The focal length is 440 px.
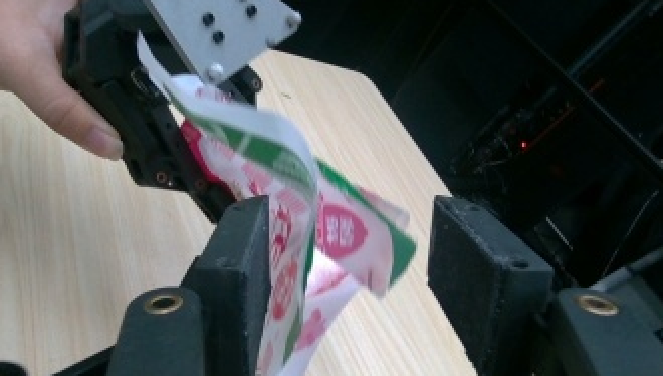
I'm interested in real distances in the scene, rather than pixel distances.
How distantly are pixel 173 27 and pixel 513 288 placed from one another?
13.6cm

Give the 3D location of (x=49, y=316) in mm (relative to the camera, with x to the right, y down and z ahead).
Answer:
(-171, 78, 253)

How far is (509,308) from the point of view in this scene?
73 millimetres

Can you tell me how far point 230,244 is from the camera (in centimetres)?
7.8

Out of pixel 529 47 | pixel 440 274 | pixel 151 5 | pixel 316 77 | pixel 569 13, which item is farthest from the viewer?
pixel 569 13

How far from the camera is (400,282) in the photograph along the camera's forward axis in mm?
445

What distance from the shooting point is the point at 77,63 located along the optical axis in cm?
18.4

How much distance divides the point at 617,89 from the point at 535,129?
0.33 meters

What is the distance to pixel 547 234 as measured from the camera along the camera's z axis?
2089mm

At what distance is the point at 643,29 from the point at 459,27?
80.5 centimetres

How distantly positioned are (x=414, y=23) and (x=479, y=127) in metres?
0.44

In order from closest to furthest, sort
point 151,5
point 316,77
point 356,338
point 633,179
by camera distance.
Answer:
point 151,5 < point 356,338 < point 316,77 < point 633,179

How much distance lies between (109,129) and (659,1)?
6.936 feet

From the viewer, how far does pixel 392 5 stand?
5.193ft

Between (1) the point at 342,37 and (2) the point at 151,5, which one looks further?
(1) the point at 342,37

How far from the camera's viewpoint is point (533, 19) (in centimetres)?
144.3

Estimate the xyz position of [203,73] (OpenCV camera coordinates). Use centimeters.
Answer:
(-4.7, -4.2, 15.9)

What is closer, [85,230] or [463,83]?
[85,230]

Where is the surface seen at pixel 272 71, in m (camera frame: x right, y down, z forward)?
(-0.082, -0.160, 0.603)

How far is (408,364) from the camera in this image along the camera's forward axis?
1.234ft

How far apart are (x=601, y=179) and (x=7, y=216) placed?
204.7 cm

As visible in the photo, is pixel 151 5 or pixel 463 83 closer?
pixel 151 5

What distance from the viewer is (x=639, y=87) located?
1.66 meters
